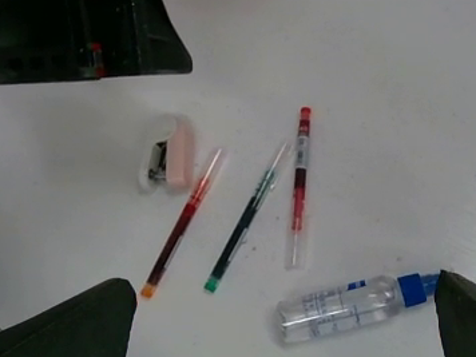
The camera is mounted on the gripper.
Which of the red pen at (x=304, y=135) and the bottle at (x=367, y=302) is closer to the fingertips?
the bottle
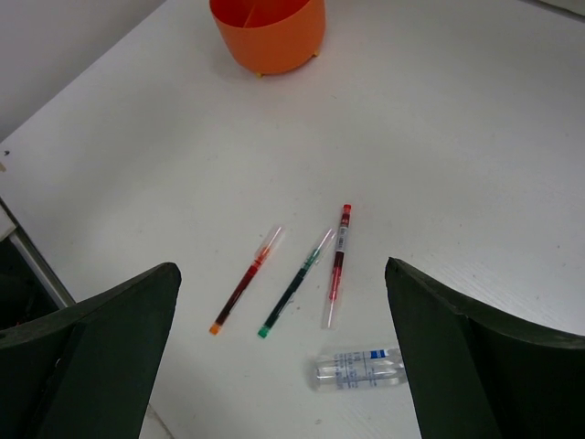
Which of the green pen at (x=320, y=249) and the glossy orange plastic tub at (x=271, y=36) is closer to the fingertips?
the green pen
